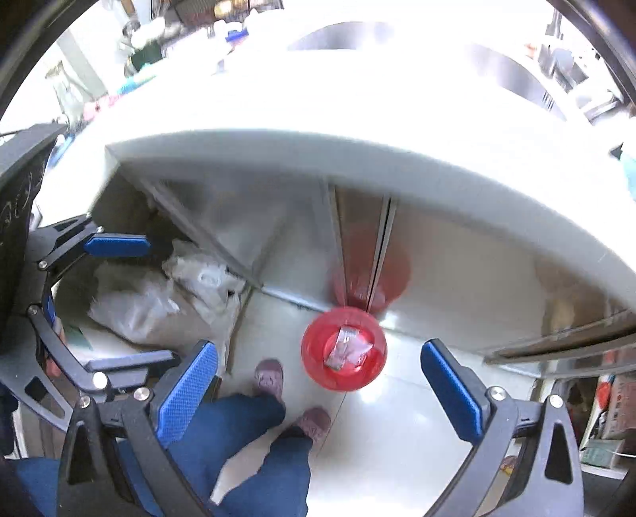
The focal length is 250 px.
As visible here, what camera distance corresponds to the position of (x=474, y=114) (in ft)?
0.456

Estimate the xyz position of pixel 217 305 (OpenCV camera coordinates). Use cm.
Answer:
(-32.2, 11.1, 71.5)

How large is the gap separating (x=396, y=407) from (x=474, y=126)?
859 mm

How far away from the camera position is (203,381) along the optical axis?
0.301ft

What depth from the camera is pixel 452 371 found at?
8.0cm

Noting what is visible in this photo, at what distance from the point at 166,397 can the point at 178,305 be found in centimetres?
61.0

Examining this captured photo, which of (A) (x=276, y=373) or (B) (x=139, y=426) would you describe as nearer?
(B) (x=139, y=426)

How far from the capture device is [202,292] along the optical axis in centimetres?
65.8

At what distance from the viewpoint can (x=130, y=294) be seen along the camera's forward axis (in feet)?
1.481

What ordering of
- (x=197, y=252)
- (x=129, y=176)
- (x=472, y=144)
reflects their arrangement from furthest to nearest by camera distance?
(x=197, y=252) > (x=129, y=176) > (x=472, y=144)

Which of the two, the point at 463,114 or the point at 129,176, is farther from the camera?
the point at 129,176

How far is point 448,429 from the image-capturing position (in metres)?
0.673

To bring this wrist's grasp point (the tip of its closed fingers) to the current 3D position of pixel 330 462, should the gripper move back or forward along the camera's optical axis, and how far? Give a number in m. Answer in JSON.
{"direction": "forward", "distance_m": 0.566}

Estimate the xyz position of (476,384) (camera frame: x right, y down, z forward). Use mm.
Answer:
(57, 42, 69)

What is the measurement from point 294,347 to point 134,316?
55.6 centimetres

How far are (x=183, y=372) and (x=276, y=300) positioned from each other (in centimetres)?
84.0

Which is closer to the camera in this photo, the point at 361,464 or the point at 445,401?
the point at 445,401

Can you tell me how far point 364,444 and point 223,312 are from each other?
68.0cm

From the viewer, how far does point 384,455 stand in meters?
0.678

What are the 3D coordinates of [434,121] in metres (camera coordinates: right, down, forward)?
(0.082, -0.107, 0.138)

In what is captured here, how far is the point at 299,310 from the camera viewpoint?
0.886 m

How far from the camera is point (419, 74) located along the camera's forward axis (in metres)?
0.161

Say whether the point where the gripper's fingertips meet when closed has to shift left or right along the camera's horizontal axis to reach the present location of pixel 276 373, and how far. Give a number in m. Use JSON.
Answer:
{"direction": "left", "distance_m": 0.151}

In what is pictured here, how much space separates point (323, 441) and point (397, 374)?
0.366 meters

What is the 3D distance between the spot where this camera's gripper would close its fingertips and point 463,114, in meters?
0.196

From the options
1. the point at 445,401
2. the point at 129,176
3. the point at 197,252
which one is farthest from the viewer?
the point at 197,252

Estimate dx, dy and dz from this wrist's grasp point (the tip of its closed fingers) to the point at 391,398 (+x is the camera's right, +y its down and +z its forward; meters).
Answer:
(0.249, 0.416, 0.621)
